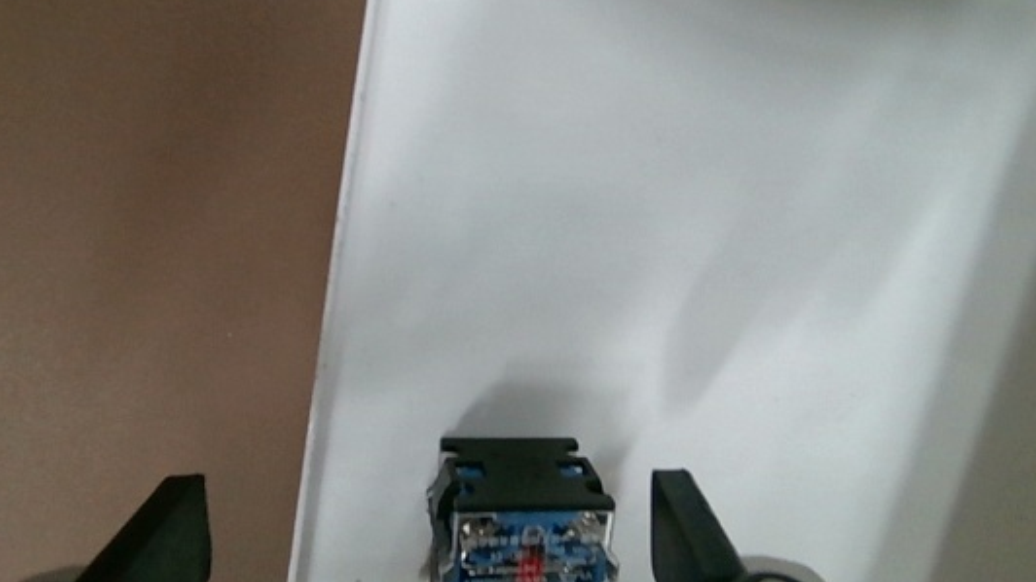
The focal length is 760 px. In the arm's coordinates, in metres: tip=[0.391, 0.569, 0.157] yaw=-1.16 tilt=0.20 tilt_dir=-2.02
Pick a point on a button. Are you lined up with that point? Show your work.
Button: pixel (520, 561)
Where the gripper would land: (430, 485)
Error right in the picture ≈ 0.016 m
Error up in the picture ≈ -0.005 m
Picture right, in the arm's axes = (cos(yaw), sin(yaw)) = (cos(-1.16), sin(-1.16)) = (0.399, -0.917)
Picture up, in the arm's axes = (-sin(yaw), cos(yaw)) = (0.917, 0.399)
Move = error right * picture right + error up * picture up = 0.016 * (0.399, -0.917) + (-0.005) * (0.917, 0.399) = (0.002, -0.017) m
Goal = tip + move = (0.391, 0.569) + (0.002, -0.017) = (0.393, 0.552) m
Distance to move = sqrt(0.002^2 + (-0.017)^2) = 0.017 m
Lined up (within 0.02 m)? 0.017 < 0.02, so yes
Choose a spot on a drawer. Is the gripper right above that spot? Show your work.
Drawer: pixel (690, 131)
Where the gripper would land: (430, 485)
Error right in the picture ≈ 0.059 m
Error up in the picture ≈ 0.075 m
Picture right, in the arm's axes = (cos(yaw), sin(yaw)) = (cos(-1.16), sin(-1.16)) = (0.399, -0.917)
Picture up, in the arm's axes = (-sin(yaw), cos(yaw)) = (0.917, 0.399)
Move = error right * picture right + error up * picture up = 0.059 * (0.399, -0.917) + 0.075 * (0.917, 0.399) = (0.092, -0.024) m
Goal = tip + move = (0.391, 0.569) + (0.092, -0.024) = (0.483, 0.545) m
Distance to move = sqrt(0.092^2 + (-0.024)^2) = 0.095 m
Lined up (within 0.02 m)? 0.095 >= 0.02, so no
